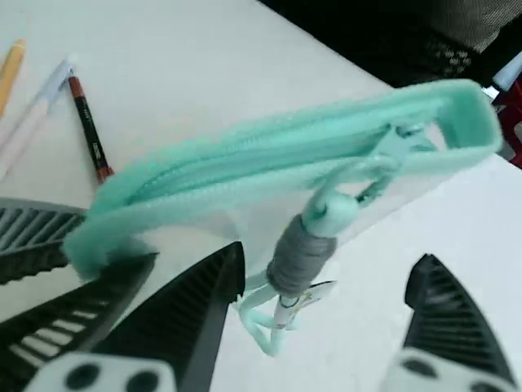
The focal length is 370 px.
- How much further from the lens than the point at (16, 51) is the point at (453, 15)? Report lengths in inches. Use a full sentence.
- The depth of the point at (453, 15) exceeds that of the point at (16, 51) by 9.0 in.
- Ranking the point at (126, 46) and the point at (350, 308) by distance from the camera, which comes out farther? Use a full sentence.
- Between the point at (126, 46) and the point at (350, 308), the one lying at greater depth is the point at (126, 46).
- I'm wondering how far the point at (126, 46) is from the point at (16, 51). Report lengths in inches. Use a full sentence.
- The direct distance between the point at (16, 51) and the point at (126, 46) works out to 3.7 in.
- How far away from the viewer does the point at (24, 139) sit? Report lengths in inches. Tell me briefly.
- The depth at the point at (24, 139) is 11.7 in.
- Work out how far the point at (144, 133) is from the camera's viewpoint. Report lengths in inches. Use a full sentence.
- The point at (144, 133) lies at roughly 12.9 in from the camera.
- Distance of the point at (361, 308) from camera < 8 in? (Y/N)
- N
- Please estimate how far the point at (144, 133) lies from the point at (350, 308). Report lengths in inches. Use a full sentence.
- Measured point to point, the point at (144, 133) and the point at (350, 308) are 9.2 in apart.
